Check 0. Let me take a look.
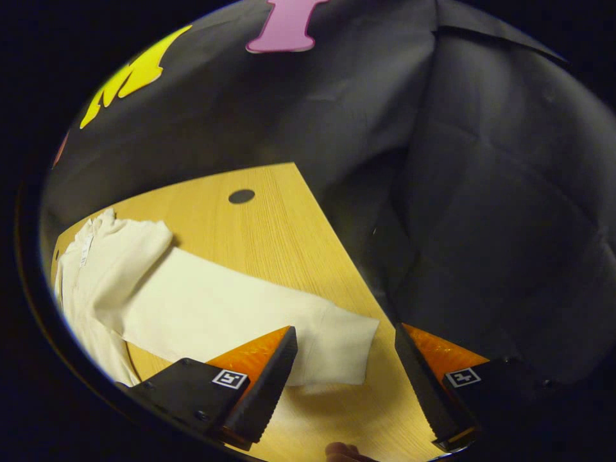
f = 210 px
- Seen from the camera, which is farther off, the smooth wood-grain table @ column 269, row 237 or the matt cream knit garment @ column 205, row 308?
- the smooth wood-grain table
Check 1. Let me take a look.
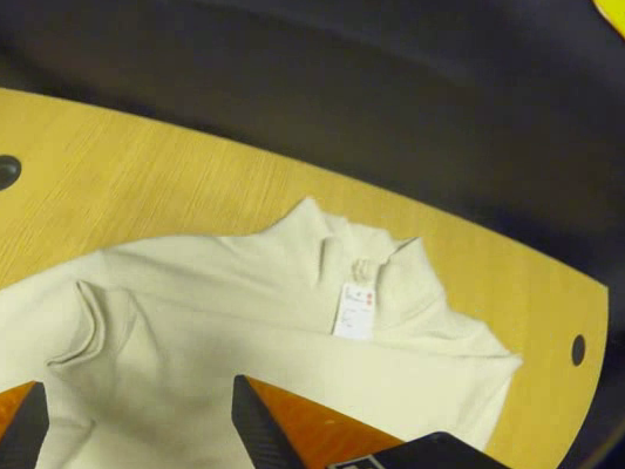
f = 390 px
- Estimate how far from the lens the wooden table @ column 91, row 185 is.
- around 349 mm
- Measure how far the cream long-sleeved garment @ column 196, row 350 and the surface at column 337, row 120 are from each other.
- around 294 mm
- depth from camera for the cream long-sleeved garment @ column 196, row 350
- around 299 mm
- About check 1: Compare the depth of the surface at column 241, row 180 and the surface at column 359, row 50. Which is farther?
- the surface at column 241, row 180
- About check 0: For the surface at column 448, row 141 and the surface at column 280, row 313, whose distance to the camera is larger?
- the surface at column 448, row 141
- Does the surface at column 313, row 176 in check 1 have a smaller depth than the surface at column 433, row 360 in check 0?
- nope
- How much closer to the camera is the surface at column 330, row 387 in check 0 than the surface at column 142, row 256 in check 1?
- 205 mm
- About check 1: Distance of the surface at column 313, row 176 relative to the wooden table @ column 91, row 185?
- around 253 mm
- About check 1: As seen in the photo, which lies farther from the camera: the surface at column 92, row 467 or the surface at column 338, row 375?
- the surface at column 338, row 375
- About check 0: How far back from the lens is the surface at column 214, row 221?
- around 327 mm
